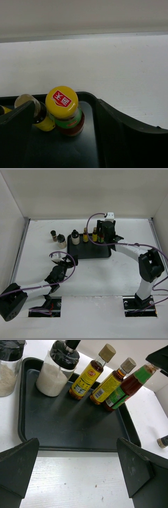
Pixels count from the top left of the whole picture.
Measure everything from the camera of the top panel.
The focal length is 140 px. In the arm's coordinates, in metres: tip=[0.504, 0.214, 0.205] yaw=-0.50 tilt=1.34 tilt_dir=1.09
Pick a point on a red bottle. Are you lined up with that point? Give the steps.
Red bottle: at (68, 122)
Going straight down, the gripper lands at: (64, 103)
Error right in the picture ≈ 0.001 m
Error up in the picture ≈ -0.015 m
Picture right, in the arm's axes = (cos(yaw), sin(yaw)) = (cos(-0.50), sin(-0.50)) = (0.878, -0.479)
Picture up, in the arm's axes = (-sin(yaw), cos(yaw)) = (0.479, 0.878)
Move = error right * picture right + error up * picture up = 0.001 * (0.878, -0.479) + (-0.015) * (0.479, 0.878) = (-0.006, -0.014) m
New position = tip + move = (0.504, 0.214) + (-0.006, -0.014) = (0.498, 0.200) m
Length of the move = sqrt((-0.006)^2 + (-0.014)^2) = 0.015 m
Lined up (within 0.02 m)? 0.015 < 0.02, so yes
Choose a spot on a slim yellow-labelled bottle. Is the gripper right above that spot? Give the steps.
Slim yellow-labelled bottle: at (39, 117)
Going straight down, the gripper lands at: (64, 103)
Error right in the picture ≈ -0.046 m
Error up in the picture ≈ 0.001 m
Picture right, in the arm's axes = (cos(yaw), sin(yaw)) = (cos(-0.50), sin(-0.50)) = (0.878, -0.479)
Picture up, in the arm's axes = (-sin(yaw), cos(yaw)) = (0.479, 0.878)
Move = error right * picture right + error up * picture up = -0.046 * (0.878, -0.479) + 0.001 * (0.479, 0.878) = (-0.040, 0.023) m
New position = tip + move = (0.504, 0.214) + (-0.040, 0.023) = (0.464, 0.237) m
Length of the move = sqrt((-0.040)^2 + 0.023^2) = 0.046 m
Lined up (within 0.02 m)? 0.046 >= 0.02, so no
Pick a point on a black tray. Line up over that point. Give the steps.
Black tray: at (88, 95)
Going straight down, the gripper lands at: (64, 103)
Error right in the picture ≈ 0.036 m
Error up in the picture ≈ 0.071 m
Picture right, in the arm's axes = (cos(yaw), sin(yaw)) = (cos(-0.50), sin(-0.50)) = (0.878, -0.479)
Picture up, in the arm's axes = (-sin(yaw), cos(yaw)) = (0.479, 0.878)
Move = error right * picture right + error up * picture up = 0.036 * (0.878, -0.479) + 0.071 * (0.479, 0.878) = (0.066, 0.045) m
New position = tip + move = (0.504, 0.214) + (0.066, 0.045) = (0.570, 0.259) m
Length of the move = sqrt(0.066^2 + 0.045^2) = 0.080 m
Already lined up (within 0.02 m)? 0.080 >= 0.02, so no
